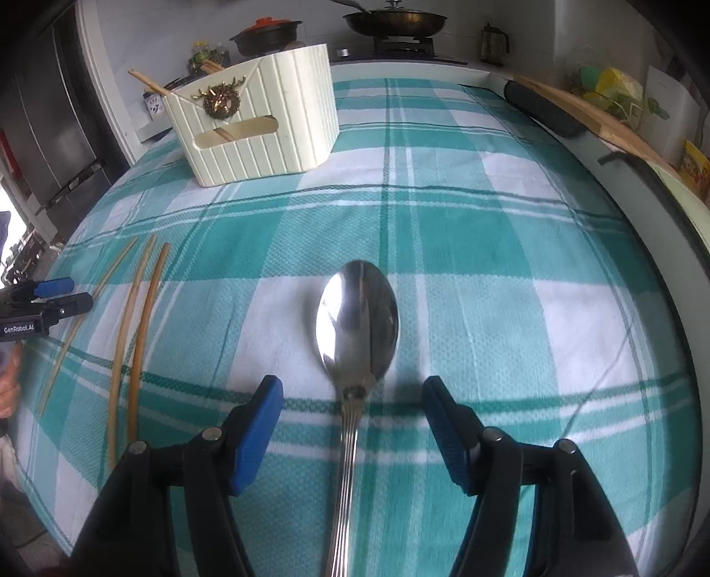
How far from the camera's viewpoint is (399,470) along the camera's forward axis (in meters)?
0.103

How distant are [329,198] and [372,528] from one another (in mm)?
222

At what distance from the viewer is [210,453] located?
0.063 metres

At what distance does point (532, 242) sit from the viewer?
6.45 inches

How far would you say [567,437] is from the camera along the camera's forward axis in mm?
94

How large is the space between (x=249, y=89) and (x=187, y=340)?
20.8cm

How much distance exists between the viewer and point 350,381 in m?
0.123

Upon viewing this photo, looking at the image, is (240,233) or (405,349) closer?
(405,349)

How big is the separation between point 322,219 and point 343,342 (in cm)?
11.0

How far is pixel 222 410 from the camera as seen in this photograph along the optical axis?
12.5 cm

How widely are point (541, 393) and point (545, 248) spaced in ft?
0.363

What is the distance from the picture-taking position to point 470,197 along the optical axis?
19.6 cm

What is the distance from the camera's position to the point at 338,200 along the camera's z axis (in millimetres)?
208

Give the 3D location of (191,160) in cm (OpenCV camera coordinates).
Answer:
(-17.3, -16.0, 22.7)

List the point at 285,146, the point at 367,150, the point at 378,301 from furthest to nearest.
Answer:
the point at 367,150
the point at 285,146
the point at 378,301

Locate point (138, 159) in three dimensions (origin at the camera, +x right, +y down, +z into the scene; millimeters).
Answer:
(-691, -480, 584)

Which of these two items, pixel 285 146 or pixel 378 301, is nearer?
pixel 378 301

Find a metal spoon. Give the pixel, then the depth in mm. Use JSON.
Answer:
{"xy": [357, 328], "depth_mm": 128}
